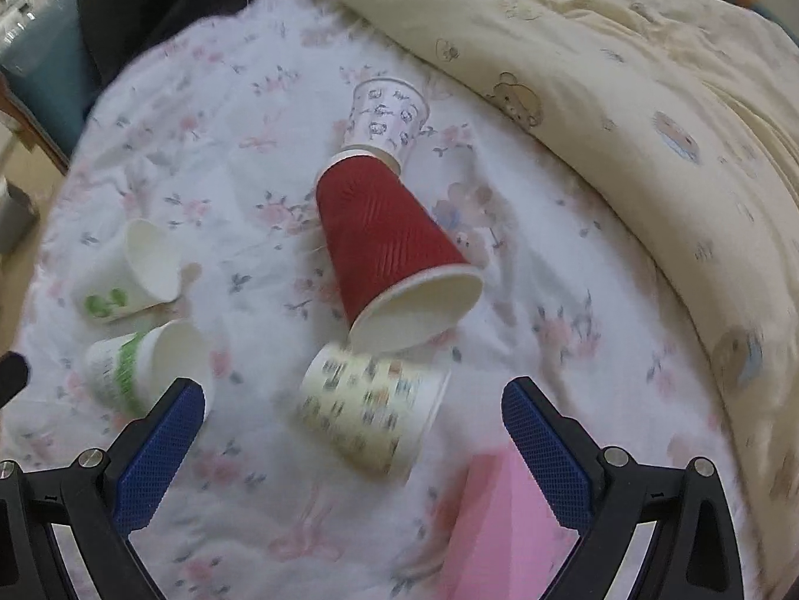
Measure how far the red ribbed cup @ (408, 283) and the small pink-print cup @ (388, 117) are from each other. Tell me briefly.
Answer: 15.6 cm
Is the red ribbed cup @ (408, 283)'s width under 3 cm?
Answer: Nope.
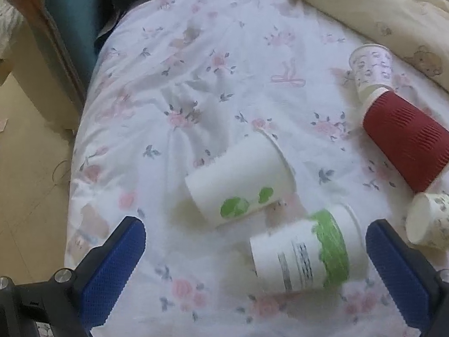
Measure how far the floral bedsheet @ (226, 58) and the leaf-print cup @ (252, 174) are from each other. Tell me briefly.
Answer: 22.4 cm
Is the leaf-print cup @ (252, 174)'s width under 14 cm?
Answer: Yep.
